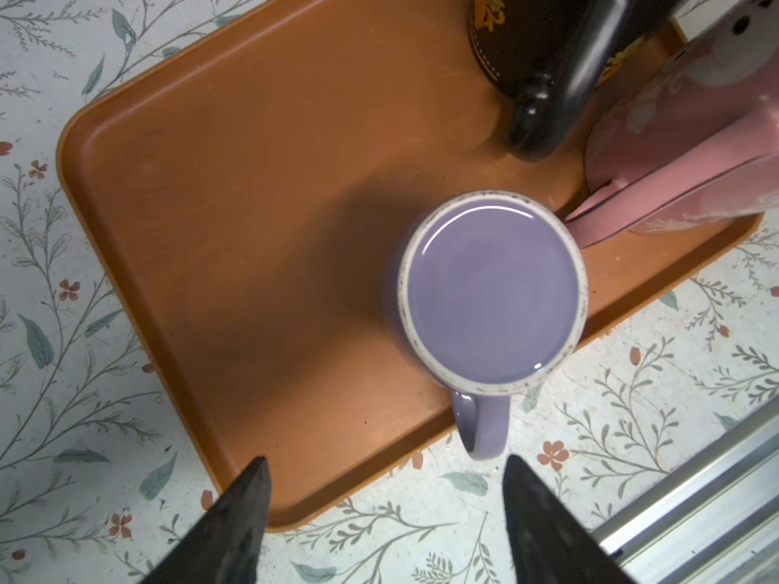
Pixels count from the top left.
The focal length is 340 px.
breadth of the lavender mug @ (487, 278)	7.3 centimetres
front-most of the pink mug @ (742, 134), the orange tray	the pink mug
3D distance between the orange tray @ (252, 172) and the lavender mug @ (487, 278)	16.4 centimetres
